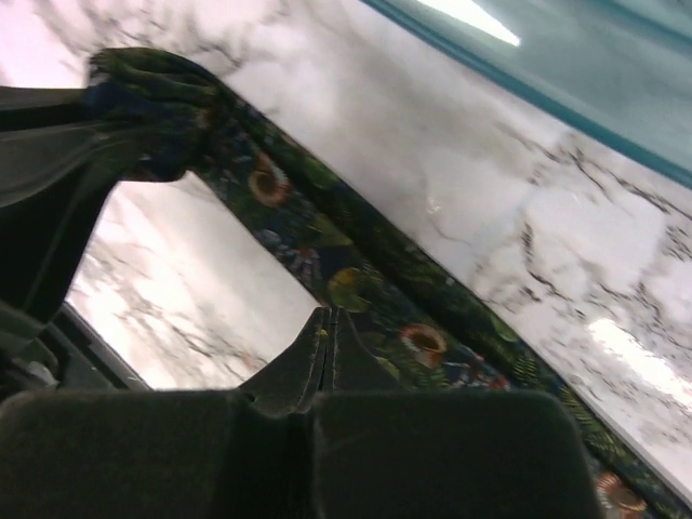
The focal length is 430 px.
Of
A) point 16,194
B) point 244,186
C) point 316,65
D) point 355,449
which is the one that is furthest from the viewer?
point 244,186

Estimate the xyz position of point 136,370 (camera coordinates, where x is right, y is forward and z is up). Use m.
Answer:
(-0.146, 0.290, -0.075)

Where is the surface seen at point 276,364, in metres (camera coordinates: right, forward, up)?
(-0.016, 0.094, -0.023)

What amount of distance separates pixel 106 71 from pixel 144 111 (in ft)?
0.056

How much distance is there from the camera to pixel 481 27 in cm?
13.1

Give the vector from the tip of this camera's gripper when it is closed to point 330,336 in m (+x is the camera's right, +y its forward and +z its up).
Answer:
(0.001, -0.036, 0.000)

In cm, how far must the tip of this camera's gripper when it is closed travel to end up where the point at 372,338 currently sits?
3.2

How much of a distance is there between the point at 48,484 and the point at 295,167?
0.508ft

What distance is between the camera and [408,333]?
0.170 m

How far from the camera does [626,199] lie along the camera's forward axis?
13.0 cm

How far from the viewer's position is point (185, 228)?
220 mm

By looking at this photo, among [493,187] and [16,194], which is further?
[493,187]

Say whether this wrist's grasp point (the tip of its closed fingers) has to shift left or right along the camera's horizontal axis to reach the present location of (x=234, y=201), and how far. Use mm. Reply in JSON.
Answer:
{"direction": "left", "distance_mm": 45}

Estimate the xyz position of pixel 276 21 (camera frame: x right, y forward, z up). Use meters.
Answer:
(-0.028, 0.160, 0.091)

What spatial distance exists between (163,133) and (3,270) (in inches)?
2.73

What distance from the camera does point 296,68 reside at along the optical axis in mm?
163

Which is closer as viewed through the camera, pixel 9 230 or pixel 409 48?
pixel 9 230

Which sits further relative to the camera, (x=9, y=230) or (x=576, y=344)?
(x=576, y=344)

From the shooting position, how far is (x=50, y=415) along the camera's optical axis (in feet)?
0.108

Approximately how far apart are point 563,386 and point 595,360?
1.6 centimetres

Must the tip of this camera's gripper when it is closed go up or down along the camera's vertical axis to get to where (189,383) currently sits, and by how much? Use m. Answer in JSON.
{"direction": "down", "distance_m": 0.058}

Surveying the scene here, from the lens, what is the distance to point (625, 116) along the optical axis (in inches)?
4.85

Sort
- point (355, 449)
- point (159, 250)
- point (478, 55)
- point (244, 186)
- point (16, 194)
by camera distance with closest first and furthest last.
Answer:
1. point (355, 449)
2. point (16, 194)
3. point (478, 55)
4. point (244, 186)
5. point (159, 250)

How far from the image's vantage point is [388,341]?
173 millimetres

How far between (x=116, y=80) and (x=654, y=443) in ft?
0.727

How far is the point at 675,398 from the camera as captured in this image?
14.4 cm

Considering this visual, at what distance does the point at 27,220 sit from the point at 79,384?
0.271m
